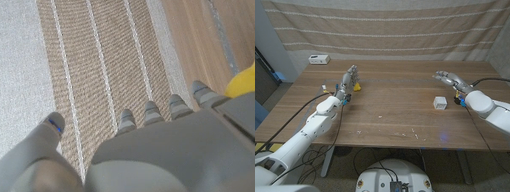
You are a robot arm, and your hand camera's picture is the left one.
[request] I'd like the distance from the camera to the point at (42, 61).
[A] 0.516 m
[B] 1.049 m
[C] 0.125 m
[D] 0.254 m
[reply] A
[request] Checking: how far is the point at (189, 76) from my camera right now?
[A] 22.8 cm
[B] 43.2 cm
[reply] B
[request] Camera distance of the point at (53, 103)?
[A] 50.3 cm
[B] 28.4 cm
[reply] A
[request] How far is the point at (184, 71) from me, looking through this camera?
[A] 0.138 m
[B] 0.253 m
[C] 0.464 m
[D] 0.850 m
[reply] C
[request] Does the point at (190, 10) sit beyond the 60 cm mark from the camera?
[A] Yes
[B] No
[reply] B
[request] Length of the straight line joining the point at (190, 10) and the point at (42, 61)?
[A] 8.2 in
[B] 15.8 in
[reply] B
